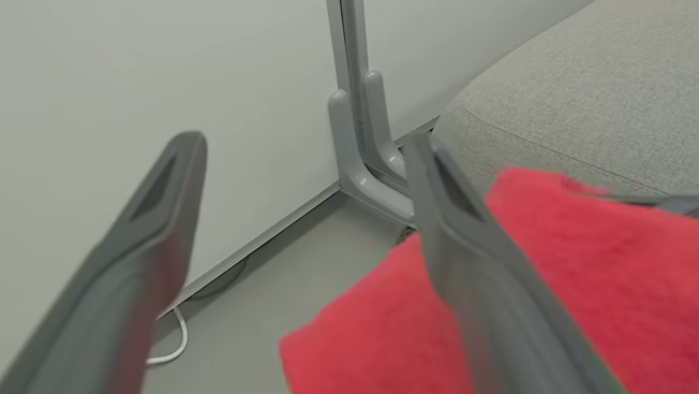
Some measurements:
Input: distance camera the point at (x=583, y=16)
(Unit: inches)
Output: 25.8 inches
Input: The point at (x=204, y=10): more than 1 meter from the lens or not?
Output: nope
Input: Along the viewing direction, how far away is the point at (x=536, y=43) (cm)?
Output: 62.5 centimeters
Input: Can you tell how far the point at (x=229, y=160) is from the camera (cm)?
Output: 71.3 centimeters
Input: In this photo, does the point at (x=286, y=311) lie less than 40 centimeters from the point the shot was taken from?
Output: nope
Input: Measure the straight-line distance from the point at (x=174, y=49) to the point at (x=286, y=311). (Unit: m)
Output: 0.416 meters
